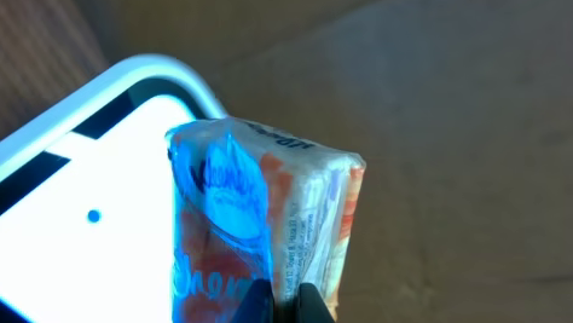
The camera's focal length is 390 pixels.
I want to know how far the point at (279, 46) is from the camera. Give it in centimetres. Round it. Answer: 18 cm
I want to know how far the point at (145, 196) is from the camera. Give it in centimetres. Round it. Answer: 11 cm
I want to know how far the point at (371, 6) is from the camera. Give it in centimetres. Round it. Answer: 16 cm
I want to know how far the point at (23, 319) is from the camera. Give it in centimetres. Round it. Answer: 9 cm
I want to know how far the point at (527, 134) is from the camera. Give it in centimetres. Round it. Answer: 15 cm
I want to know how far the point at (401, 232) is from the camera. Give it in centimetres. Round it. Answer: 19 cm
